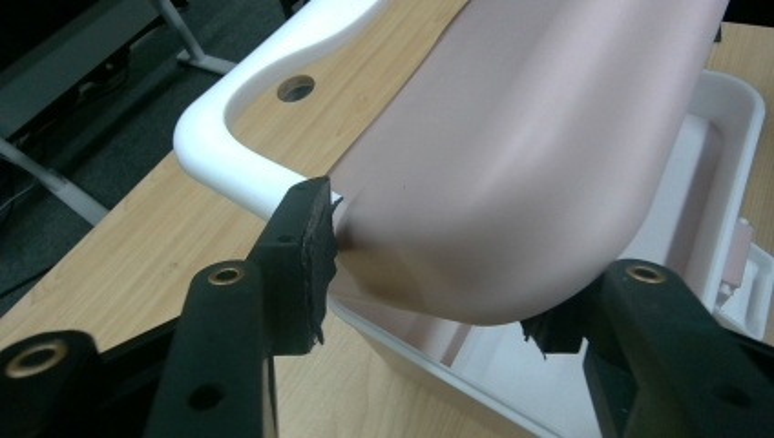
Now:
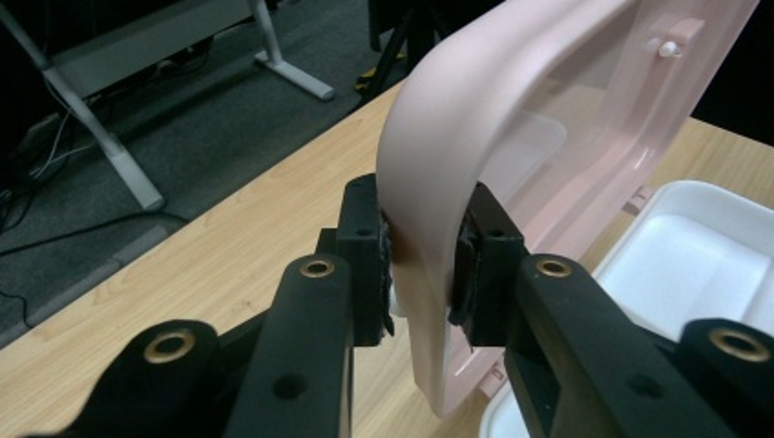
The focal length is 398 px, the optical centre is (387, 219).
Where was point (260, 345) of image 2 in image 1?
on the gripper
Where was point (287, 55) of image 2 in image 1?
[209, 49]
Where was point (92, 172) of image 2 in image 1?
[41, 211]
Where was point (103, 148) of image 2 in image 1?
[45, 185]
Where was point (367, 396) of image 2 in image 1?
hidden
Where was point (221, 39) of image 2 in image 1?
[138, 48]
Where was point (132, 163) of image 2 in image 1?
[79, 192]
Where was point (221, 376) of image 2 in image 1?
on the gripper
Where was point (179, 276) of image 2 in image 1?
[108, 258]
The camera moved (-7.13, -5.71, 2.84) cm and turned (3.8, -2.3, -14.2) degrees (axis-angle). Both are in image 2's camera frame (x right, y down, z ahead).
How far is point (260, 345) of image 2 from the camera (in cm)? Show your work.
In image 1: it moves with the camera, so can't triangulate
Estimated depth ≈ 5.8 cm
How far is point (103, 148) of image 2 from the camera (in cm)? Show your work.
In image 1: (45, 185)
Lens distortion: small
Corrected for the turn = (45, 185) rotated by (-3.8, 2.3, 14.2) degrees = (90, 134)
Parallax in y = 134 − 148 = -14 px
Pixels from centre = 134 − 219 = -85 px
Depth = (focal length × move down − pixels from centre × move ahead) ÷ parallax = (398 × (-5.71) − (-85) × 2.84) ÷ (-14) = (-2272.58 − (-241.4)) ÷ (-14) = -2031.18 ÷ (-14) = 145.1 cm
